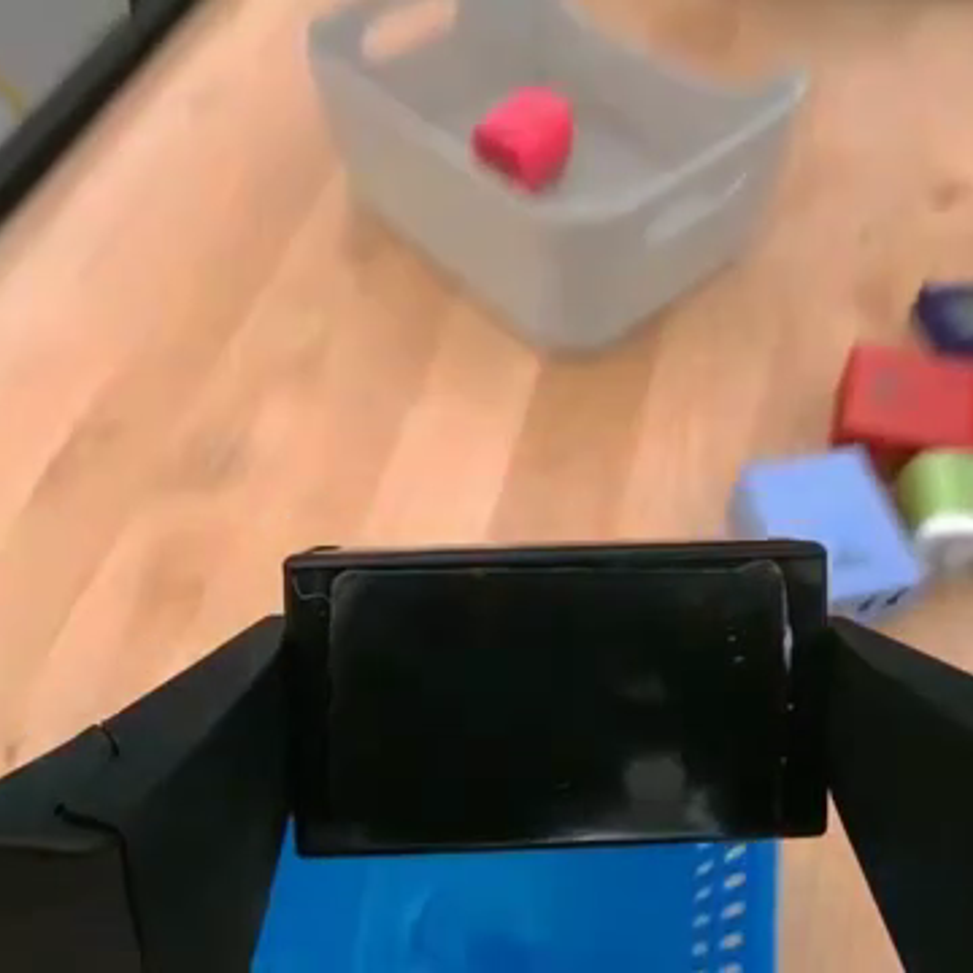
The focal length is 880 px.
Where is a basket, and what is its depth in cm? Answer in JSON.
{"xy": [577, 258], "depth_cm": 32.9}
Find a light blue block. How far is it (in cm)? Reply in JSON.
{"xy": [809, 498], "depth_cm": 30.8}
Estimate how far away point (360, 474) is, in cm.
36.2
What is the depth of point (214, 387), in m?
0.39
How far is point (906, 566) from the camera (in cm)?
29.0
